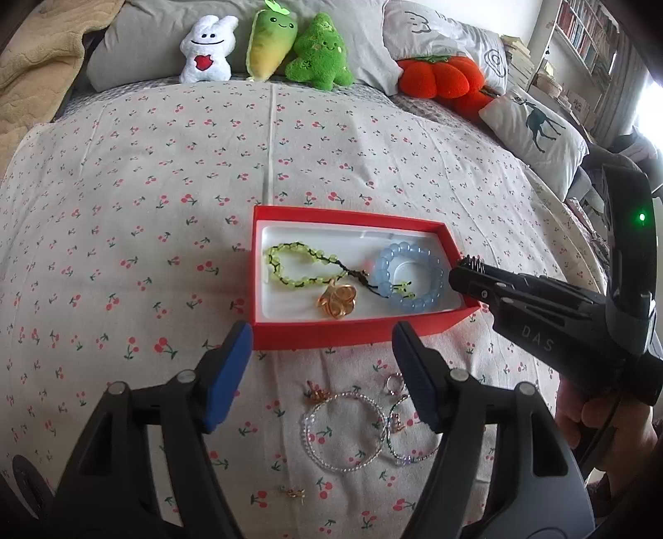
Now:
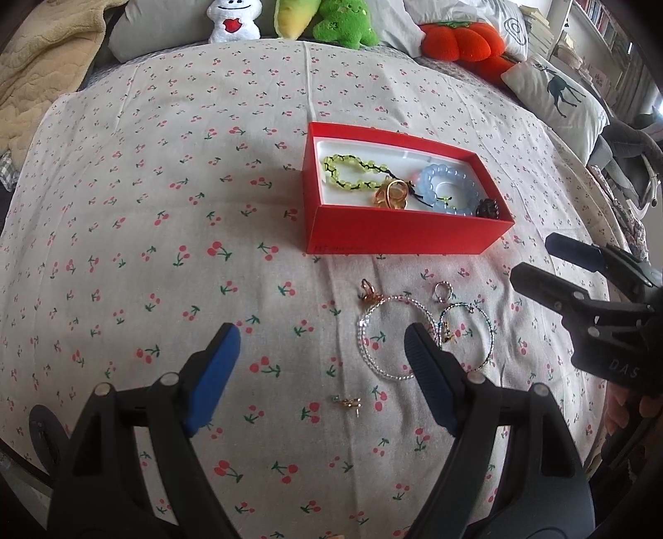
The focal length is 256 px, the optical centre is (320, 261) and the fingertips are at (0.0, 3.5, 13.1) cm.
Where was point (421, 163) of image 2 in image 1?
[380, 241]
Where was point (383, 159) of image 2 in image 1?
[337, 243]
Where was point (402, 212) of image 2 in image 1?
[345, 323]
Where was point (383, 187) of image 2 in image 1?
[331, 283]
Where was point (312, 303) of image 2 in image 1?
[256, 404]
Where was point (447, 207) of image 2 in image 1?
[404, 296]
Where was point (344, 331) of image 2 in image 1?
[288, 430]
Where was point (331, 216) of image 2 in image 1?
[267, 332]
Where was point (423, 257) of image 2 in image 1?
[377, 346]
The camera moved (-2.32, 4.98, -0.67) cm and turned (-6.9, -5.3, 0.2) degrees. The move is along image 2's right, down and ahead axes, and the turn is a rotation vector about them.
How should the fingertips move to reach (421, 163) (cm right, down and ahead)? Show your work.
In image 1: (380, 241)
Lens distortion: too large to triangulate
Estimated depth ≈ 21.8 cm
Right of the camera ≈ 9.6 cm
Down from the camera ≈ -9.4 cm
Offset = (right, down, depth) - fingertips = (9.6, -9.4, 21.8) - (0.0, 3.5, 13.1) = (9.6, -12.9, 8.7) cm
Is that point where the fingertips would close? no
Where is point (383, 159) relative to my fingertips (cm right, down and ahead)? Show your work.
In image 1: (337, 243)
Lens distortion: too large to triangulate
Estimated depth ≈ 20.5 cm
Right of the camera ≈ 5.5 cm
Down from the camera ≈ -8.8 cm
Offset = (right, down, depth) - fingertips = (5.5, -8.8, 20.5) - (0.0, 3.5, 13.1) = (5.5, -12.3, 7.4) cm
Is that point where the fingertips would close? no
